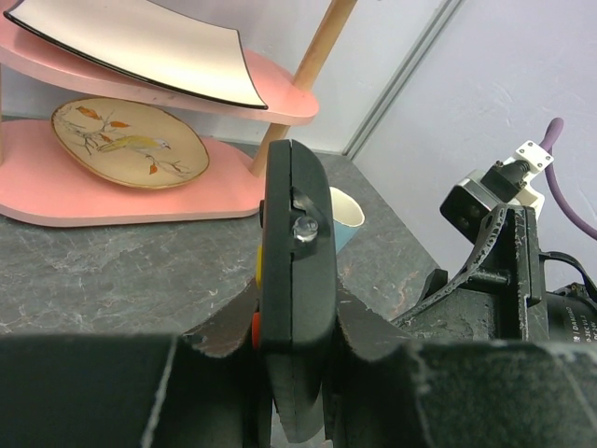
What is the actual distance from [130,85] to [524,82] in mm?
688

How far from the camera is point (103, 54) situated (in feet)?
1.00

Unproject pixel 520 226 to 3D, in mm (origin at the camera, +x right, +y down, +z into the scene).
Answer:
(104, 1, 175)

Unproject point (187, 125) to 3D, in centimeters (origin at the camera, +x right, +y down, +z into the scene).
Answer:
(-18.6, -15.7, 57.8)

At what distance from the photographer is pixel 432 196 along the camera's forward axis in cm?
82.6

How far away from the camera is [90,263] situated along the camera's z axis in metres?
0.40

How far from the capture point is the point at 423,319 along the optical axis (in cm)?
16.9

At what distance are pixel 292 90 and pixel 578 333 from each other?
0.45m

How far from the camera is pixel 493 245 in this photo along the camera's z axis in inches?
6.86

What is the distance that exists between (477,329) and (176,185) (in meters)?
0.42

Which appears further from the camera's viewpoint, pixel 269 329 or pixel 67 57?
pixel 67 57

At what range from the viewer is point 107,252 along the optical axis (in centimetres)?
41.9

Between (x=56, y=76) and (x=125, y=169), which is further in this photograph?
(x=125, y=169)

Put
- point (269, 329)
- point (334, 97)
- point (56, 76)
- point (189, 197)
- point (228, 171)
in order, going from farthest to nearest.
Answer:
point (334, 97) → point (228, 171) → point (189, 197) → point (56, 76) → point (269, 329)

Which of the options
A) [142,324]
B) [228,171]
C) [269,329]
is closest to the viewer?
[269,329]

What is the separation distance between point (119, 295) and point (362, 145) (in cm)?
73.1

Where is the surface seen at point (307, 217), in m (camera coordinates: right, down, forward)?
(0.001, -0.002, 0.088)

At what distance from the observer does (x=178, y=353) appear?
0.04 meters

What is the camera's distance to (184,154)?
54.6 centimetres

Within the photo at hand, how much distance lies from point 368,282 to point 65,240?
0.44m

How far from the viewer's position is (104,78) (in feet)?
1.02

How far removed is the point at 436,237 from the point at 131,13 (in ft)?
2.27
